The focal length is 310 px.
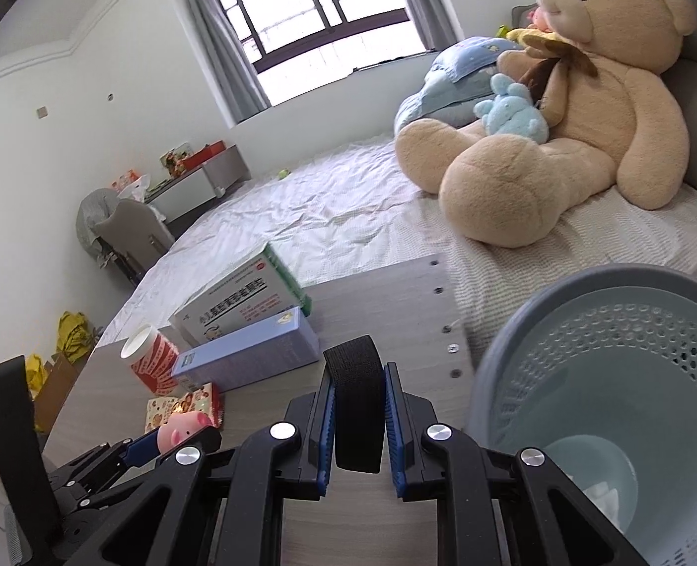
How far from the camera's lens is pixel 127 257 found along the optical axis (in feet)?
4.760

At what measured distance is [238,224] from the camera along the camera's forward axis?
1099mm

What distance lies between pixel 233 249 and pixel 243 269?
0.690 meters

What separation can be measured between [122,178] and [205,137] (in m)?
0.631

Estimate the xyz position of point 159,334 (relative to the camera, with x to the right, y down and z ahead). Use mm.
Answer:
(-210, 53, 288)

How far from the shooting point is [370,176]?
98.2cm

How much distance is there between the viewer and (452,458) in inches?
2.41

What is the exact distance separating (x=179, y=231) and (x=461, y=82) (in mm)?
1628

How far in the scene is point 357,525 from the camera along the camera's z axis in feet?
0.467

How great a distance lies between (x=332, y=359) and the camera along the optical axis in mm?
109

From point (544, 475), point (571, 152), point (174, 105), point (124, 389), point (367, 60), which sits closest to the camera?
point (544, 475)

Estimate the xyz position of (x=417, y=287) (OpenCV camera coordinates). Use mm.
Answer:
(69, 5, 298)

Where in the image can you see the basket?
(631, 412)

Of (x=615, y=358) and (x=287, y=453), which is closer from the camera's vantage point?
(x=287, y=453)

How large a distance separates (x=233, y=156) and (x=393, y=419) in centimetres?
190.0

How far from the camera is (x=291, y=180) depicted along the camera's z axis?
1.362m

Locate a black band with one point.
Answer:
(355, 402)

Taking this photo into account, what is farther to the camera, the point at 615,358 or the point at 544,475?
the point at 615,358

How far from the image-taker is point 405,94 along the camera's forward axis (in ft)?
4.736
